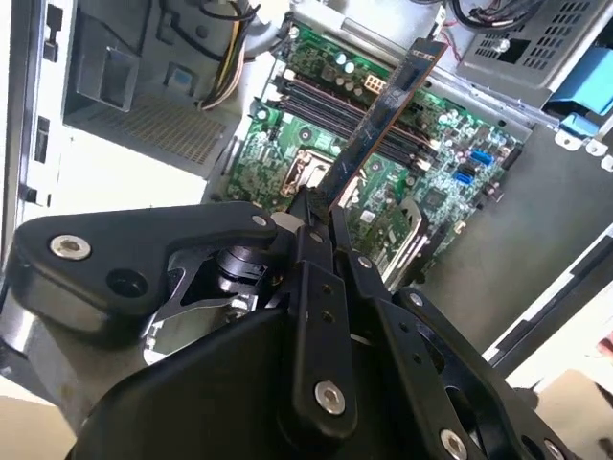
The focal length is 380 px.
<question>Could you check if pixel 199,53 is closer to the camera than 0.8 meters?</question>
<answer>Yes</answer>
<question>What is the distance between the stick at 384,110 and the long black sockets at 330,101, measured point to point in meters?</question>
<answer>0.195 meters</answer>
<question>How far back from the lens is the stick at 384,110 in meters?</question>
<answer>0.148 meters</answer>
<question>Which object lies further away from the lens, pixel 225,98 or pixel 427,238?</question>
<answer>Pixel 427,238</answer>
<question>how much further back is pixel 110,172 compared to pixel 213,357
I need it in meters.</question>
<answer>0.151 meters</answer>
